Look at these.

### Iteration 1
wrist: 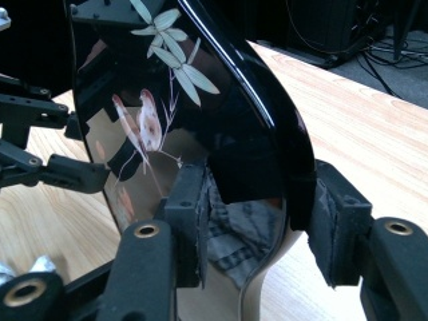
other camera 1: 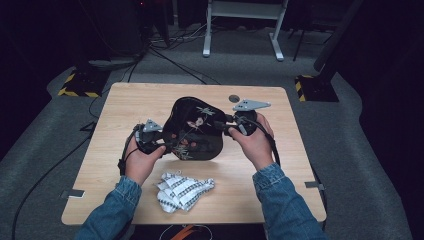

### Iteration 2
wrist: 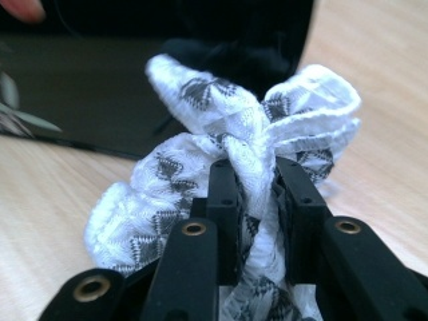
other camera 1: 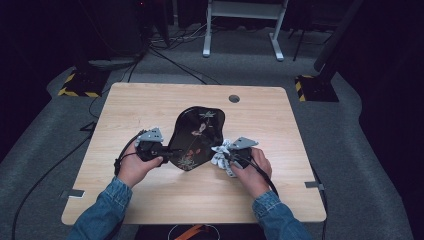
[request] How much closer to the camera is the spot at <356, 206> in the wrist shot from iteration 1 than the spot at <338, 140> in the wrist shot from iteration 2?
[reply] 1.0 in
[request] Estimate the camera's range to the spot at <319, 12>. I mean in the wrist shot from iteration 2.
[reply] Approximately 9.3 in
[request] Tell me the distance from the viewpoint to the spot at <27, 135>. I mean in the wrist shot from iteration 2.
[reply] Approximately 6.2 in
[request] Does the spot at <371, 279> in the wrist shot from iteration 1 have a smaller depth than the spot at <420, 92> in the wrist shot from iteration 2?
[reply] Yes
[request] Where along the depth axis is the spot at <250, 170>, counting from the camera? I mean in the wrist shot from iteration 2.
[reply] Approximately 3.4 in
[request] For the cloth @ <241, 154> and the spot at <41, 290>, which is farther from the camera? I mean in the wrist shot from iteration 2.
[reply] The spot at <41, 290>
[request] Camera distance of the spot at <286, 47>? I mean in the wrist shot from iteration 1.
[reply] Approximately 61.1 in
